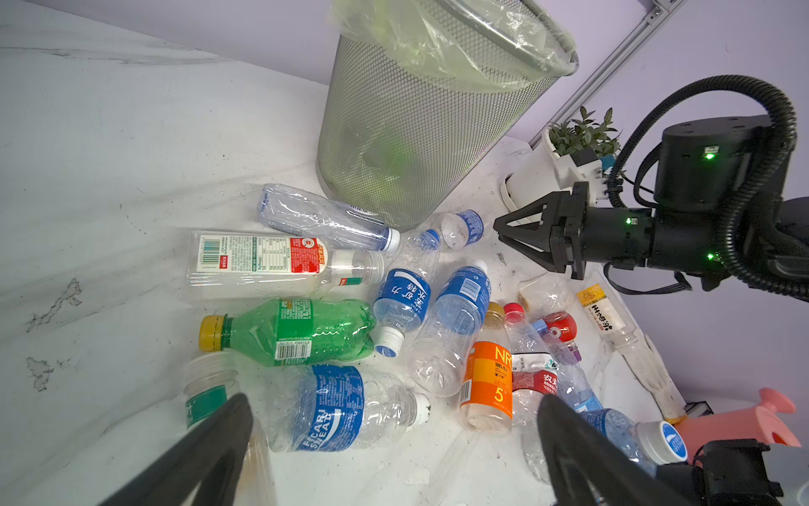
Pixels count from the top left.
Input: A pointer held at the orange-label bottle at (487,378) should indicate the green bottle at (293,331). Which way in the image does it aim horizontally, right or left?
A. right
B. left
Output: B. left
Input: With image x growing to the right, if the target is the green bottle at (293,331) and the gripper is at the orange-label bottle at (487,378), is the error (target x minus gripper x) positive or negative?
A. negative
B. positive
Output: A. negative
